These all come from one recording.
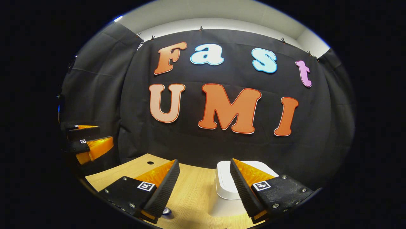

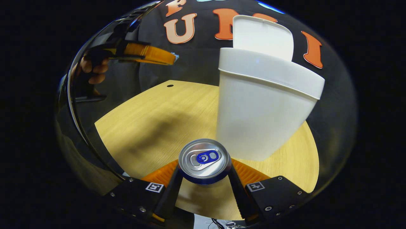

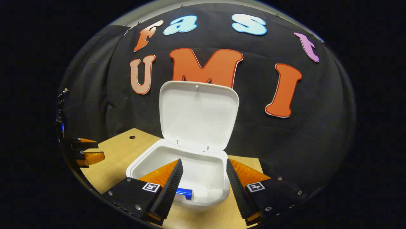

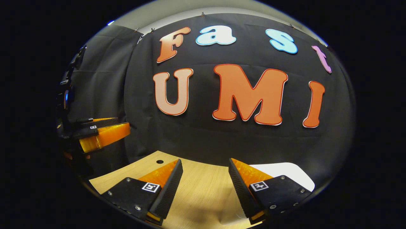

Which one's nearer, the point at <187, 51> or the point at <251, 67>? the point at <251, 67>
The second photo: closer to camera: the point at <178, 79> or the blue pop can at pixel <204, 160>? the blue pop can at pixel <204, 160>
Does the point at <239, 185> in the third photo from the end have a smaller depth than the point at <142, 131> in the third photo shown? yes
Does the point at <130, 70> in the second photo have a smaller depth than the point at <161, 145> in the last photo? yes
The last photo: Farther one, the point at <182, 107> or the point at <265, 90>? the point at <182, 107>
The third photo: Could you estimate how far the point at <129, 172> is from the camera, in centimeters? 13.6 centimeters
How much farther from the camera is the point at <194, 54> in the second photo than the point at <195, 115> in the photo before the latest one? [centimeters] 22.2 centimeters
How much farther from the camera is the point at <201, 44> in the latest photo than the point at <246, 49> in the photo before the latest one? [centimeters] 9.0 centimeters
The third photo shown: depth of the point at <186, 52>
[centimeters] 37.8 centimeters
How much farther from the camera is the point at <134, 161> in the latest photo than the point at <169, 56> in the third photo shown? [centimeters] 16.4 centimeters
